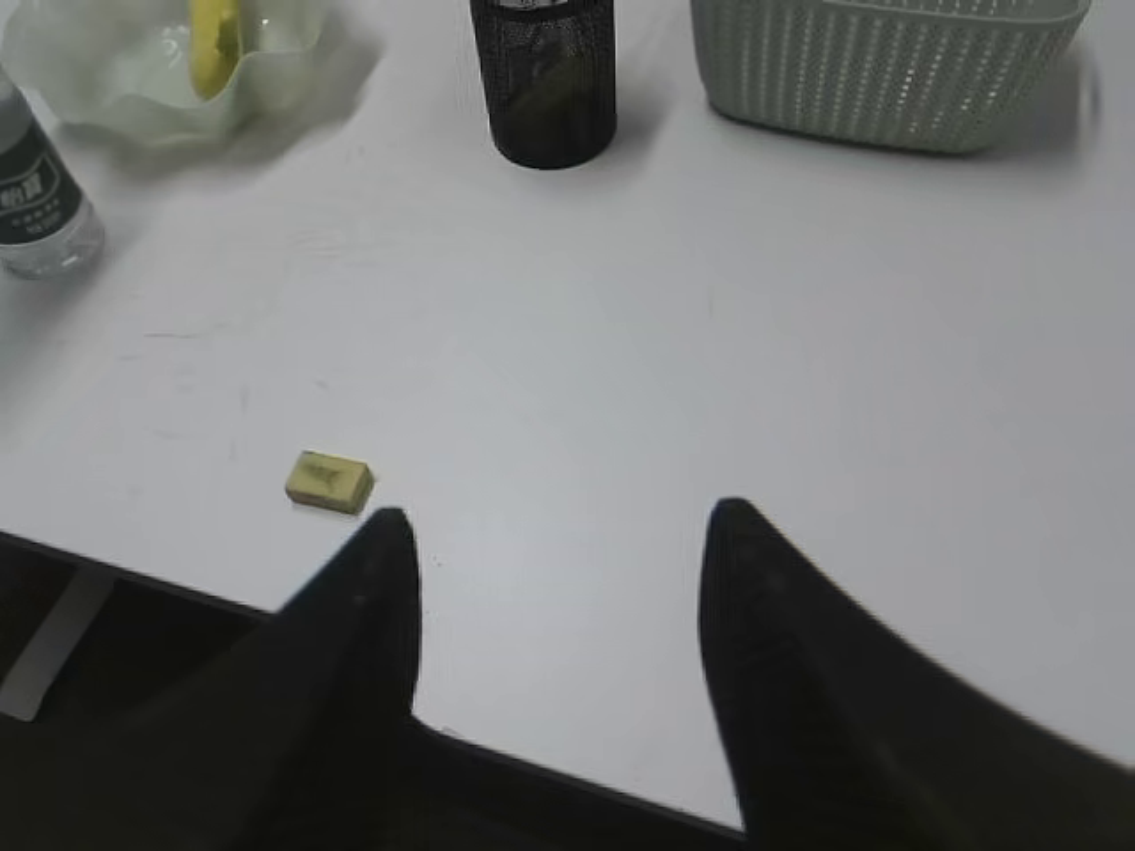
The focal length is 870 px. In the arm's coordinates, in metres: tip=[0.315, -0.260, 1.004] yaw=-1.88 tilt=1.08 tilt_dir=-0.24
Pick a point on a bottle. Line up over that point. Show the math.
Bottle: pixel (54, 234)
Where the gripper would land: below the picture
Gap right in the picture ≈ -0.280 m
Gap up in the picture ≈ 0.292 m
Picture right, in the arm's axes = (cos(yaw), sin(yaw)) = (cos(-1.88), sin(-1.88)) = (-0.304, -0.953)
Picture up, in the arm's axes = (-sin(yaw), cos(yaw)) = (0.953, -0.304)
Move = gap right × picture right + gap up × picture up = -0.280 × (-0.304, -0.953) + 0.292 × (0.953, -0.304) = (0.363, 0.178) m
New position = tip + move = (0.315, -0.260) + (0.363, 0.178) = (0.678, -0.082) m
Distance to move = √(0.363² + 0.178²) = 0.404 m
Already lined up (within 0.02 m)? 0.404 ≥ 0.02, so no
